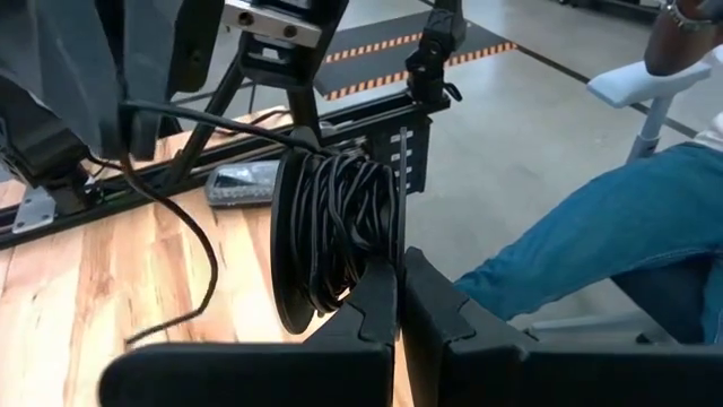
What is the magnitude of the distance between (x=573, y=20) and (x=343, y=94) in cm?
209.2

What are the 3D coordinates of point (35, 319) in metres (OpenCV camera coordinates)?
(-0.411, 0.141, 0.453)

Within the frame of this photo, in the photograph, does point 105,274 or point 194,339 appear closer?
point 194,339

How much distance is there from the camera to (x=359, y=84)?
2.16 metres

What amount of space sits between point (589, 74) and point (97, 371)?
2674mm

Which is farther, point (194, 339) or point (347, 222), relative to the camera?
point (194, 339)

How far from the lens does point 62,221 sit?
0.55 metres

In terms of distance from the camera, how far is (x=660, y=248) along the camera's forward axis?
0.63m

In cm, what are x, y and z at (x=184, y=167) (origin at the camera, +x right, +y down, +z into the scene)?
(-29.5, -6.4, 59.7)

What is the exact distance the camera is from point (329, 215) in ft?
0.37

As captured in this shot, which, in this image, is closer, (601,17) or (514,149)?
(514,149)

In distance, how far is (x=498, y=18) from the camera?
298.8 centimetres

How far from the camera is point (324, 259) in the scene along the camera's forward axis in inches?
4.43

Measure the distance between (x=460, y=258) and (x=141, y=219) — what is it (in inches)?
40.72

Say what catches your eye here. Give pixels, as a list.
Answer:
- black cable spool [296, 266]

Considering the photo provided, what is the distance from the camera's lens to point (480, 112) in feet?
6.55

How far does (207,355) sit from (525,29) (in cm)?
331.3

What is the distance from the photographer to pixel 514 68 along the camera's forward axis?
2.34 m
